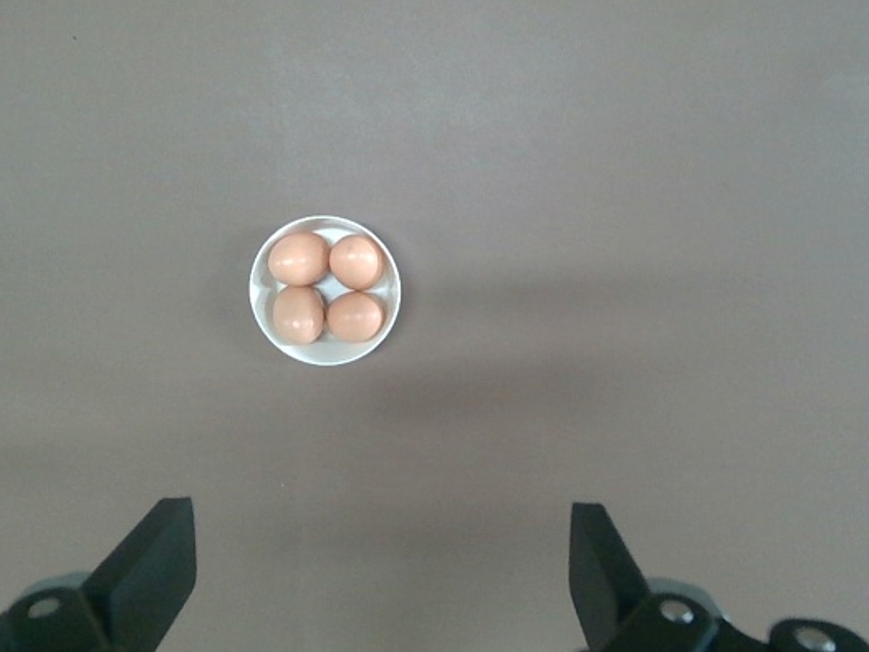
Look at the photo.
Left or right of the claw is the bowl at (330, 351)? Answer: left
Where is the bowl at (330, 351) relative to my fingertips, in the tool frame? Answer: 0.068 meters left, then 0.036 meters down, then 0.355 meters forward
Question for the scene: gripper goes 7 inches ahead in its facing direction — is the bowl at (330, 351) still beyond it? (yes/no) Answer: yes
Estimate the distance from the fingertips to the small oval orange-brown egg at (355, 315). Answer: 0.349 meters
